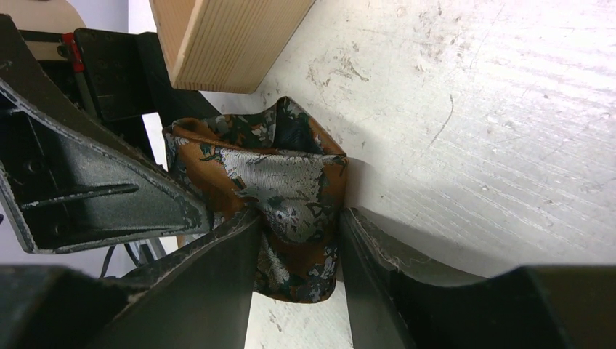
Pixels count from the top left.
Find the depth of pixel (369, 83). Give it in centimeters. 13.7 cm.
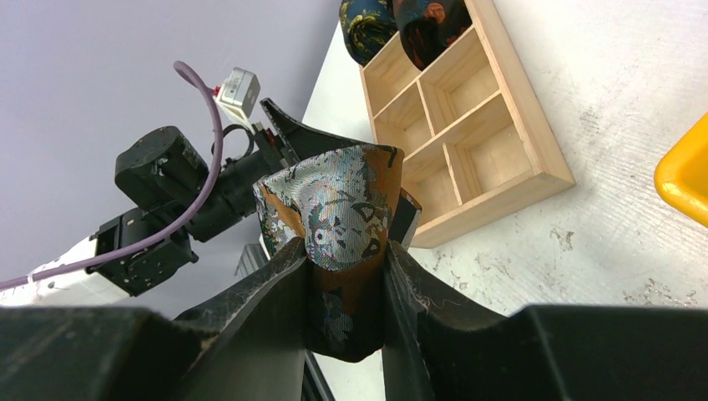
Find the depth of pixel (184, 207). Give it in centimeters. 34.6 cm.
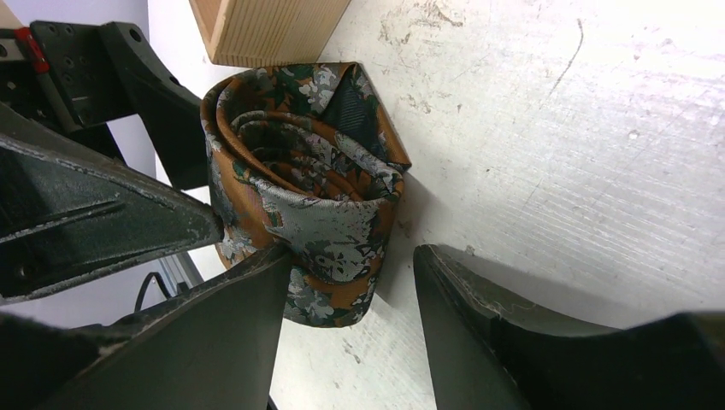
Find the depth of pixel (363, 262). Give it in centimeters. 14.2 cm.
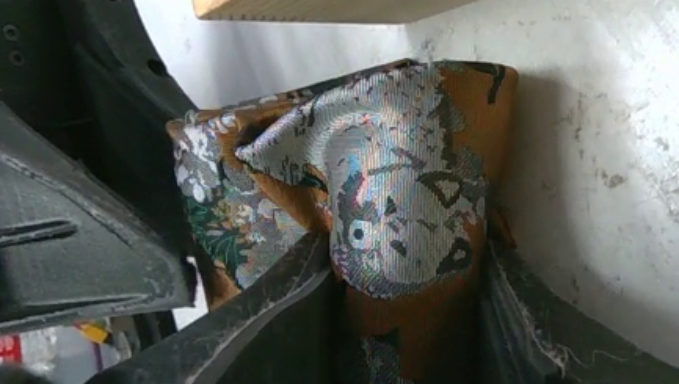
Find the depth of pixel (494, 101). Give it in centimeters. 12.2 cm.
